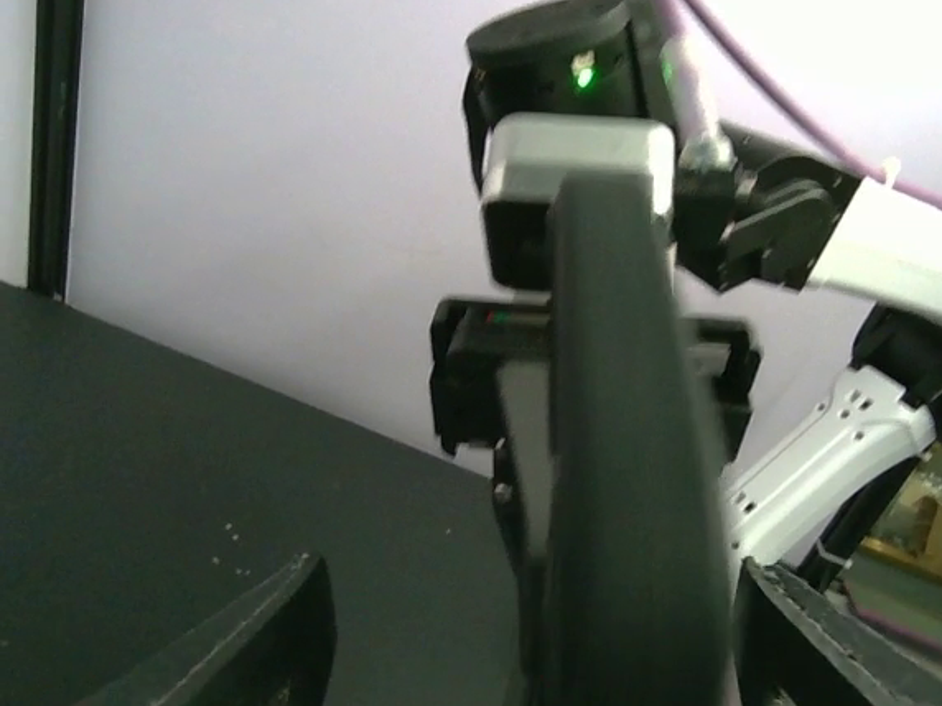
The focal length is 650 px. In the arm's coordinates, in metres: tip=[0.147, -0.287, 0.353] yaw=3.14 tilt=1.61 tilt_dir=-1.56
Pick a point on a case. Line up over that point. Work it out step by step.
Case: at (634, 520)
Going straight down, the gripper lands: below the image
Gap right in the image ≈ 0.004 m
Gap up in the image ≈ -0.010 m (measured in the arm's xy plane; from this camera angle, the point appears above the landing spot)
Image right, in the arm's axes = (cos(yaw), sin(yaw)) = (cos(3.14), sin(3.14)) = (-1.000, 0.002)
Image up, in the arm's axes = (-sin(yaw), cos(yaw)) = (-0.002, -1.000)
Move = gap right × image right + gap up × image up = 0.004 × (-1.000, 0.002) + (-0.010) × (-0.002, -1.000) = (-0.004, 0.010) m
Goal = tip + move = (0.147, -0.287) + (-0.004, 0.010) = (0.143, -0.277) m
Length of the move = √((-0.004)² + 0.010²) = 0.011 m
Lined up before moving (within 0.02 m)? 0.011 < 0.02, so yes
